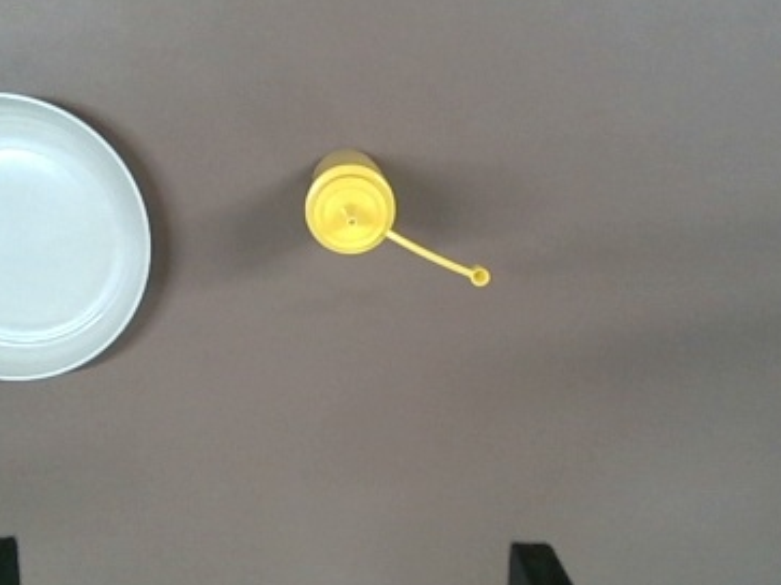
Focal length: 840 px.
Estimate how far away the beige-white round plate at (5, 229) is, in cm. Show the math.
Real span ≈ 19.6 cm
Edge pixels: (4, 95), (4, 379)
Span in pixels = 379 - 95 = 284 px
Distance = focal length · real span / span in pixels = 840 · 19.6 / 284 = 58.0 cm
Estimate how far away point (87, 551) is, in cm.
63.5
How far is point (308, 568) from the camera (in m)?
0.64
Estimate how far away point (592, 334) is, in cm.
59.7
